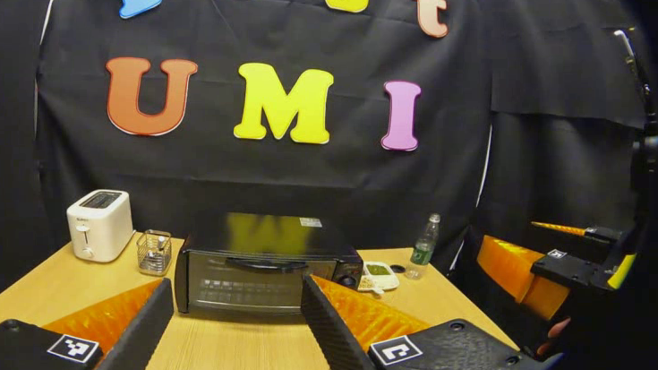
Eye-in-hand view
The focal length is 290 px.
(1) Which is closer: the spot at pixel x=74, y=133, the closed electric oven near x=266, y=271? Return JSON.
Solution: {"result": "closed electric oven near x=266, y=271"}
(2) Which is closer: the spot at pixel x=251, y=324, the spot at pixel x=115, y=201? Return JSON.
Solution: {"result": "spot at pixel x=251, y=324"}
(3) Which is closer: the spot at pixel x=380, y=260, the spot at pixel x=144, y=277? Return JSON.
Solution: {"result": "spot at pixel x=144, y=277"}
(4) Say the depth of the spot at pixel x=215, y=8. I need it in millimeters. Return JSON.
Solution: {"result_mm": 720}
(5) distance from the spot at pixel x=215, y=8 to the closed electric oven near x=266, y=271? I need it in millimeters. Return JSON.
Solution: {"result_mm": 906}
(6) Find the distance between the spot at pixel x=154, y=152 and the camera. I need it in millimeters. Return JSON.
Solution: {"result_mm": 750}
(7) How far is the spot at pixel x=380, y=260 located from the spot at pixel x=74, y=133? I need it in millimeters. Return JSON.
Solution: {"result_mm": 1050}
